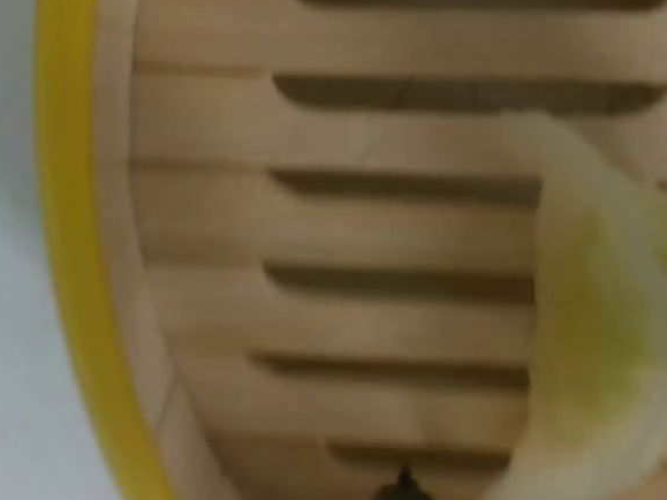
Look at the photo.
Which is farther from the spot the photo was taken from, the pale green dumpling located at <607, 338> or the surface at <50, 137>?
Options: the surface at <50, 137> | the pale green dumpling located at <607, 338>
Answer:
the pale green dumpling located at <607, 338>
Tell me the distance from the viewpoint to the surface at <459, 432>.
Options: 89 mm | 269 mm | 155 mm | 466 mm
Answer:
155 mm
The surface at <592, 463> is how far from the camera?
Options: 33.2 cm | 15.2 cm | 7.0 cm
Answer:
15.2 cm
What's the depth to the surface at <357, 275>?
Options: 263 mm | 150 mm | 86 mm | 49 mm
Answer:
150 mm
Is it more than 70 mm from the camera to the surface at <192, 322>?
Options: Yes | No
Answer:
Yes
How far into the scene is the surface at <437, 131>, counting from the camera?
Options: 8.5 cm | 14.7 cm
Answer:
14.7 cm
